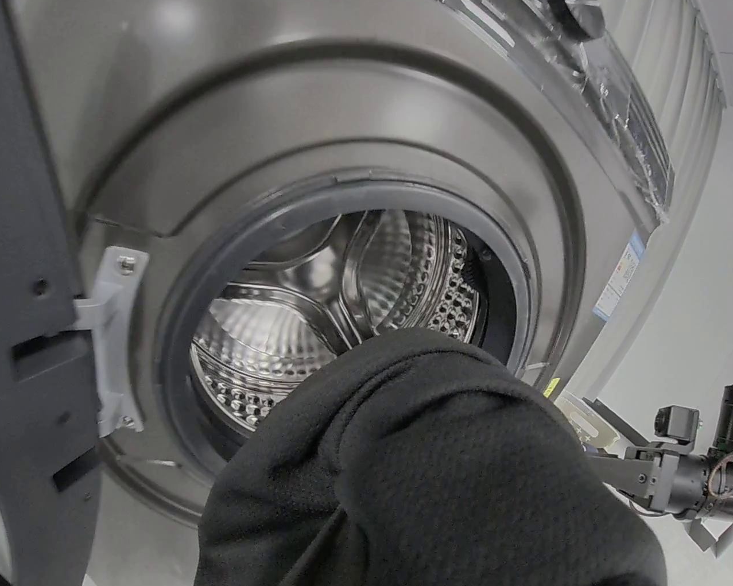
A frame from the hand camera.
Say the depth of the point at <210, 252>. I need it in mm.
I'd say 150 millimeters.
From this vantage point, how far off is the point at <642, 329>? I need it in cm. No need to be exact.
About 167 centimeters from the camera.
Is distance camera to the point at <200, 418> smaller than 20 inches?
yes
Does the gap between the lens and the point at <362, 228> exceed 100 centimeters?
no
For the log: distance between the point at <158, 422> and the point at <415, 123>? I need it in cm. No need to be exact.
~26 centimeters
